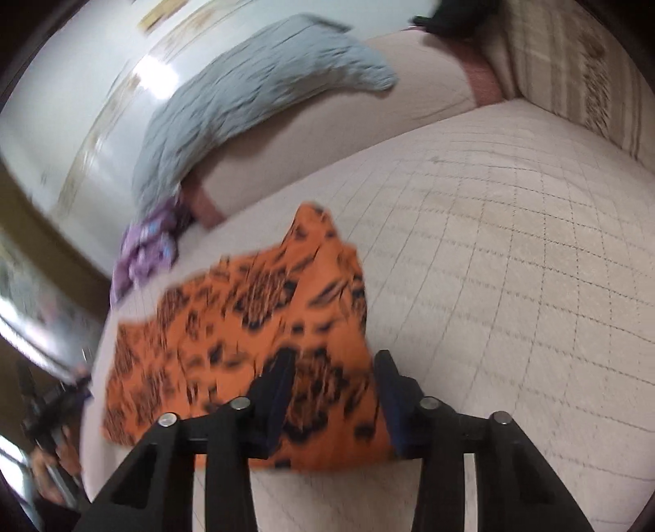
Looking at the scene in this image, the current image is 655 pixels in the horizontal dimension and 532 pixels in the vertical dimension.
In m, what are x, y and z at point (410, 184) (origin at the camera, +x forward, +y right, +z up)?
(0.291, 0.100, 0.131)

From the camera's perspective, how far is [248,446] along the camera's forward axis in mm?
65

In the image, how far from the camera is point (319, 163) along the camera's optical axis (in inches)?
18.67

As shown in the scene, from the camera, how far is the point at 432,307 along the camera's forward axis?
0.619ft

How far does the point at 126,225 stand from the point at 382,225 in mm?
1155

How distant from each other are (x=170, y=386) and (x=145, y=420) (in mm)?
78

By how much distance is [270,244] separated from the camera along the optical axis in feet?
1.16

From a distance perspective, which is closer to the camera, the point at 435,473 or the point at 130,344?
the point at 435,473

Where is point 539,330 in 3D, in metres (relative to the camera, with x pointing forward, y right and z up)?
(0.134, 0.149, -0.030)

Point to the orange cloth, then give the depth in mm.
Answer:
[246, 319], 242 mm

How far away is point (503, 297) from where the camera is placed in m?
0.16

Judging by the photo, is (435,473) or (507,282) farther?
(507,282)

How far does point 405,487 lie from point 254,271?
261mm

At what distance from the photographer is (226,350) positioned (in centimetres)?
23.1

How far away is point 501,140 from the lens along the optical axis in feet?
0.88

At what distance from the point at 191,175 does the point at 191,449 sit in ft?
1.93

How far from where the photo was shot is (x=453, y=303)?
0.18 metres

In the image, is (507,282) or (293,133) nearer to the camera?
(507,282)
